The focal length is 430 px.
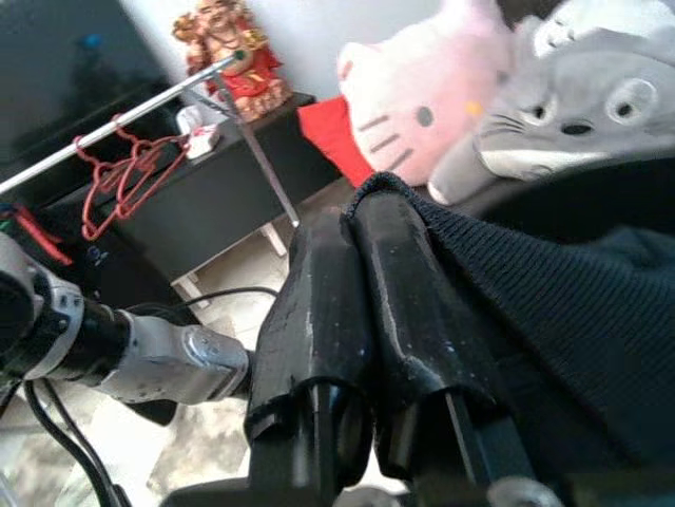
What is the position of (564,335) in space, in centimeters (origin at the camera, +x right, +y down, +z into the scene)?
(4.3, 1.7, 8.1)

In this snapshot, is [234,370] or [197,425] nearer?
[234,370]

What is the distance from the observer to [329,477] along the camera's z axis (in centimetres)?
6.2

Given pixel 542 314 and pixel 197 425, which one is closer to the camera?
pixel 542 314

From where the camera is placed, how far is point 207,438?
40.32 inches

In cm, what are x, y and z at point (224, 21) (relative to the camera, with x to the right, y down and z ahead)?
(-41.5, -80.4, 151.3)

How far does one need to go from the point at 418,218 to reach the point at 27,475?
1523mm

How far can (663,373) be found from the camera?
0.262 feet

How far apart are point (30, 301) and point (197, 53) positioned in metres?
1.523

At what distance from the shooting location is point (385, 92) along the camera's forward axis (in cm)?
71.8

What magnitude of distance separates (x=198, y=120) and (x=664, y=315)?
161.2 cm

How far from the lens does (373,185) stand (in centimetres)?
9.5

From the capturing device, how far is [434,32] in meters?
0.724

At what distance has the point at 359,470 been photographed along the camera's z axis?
7.4cm

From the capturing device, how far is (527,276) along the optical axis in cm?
8.2

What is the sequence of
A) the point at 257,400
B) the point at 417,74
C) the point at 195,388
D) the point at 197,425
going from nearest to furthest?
the point at 257,400, the point at 195,388, the point at 417,74, the point at 197,425

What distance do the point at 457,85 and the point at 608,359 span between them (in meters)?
0.691
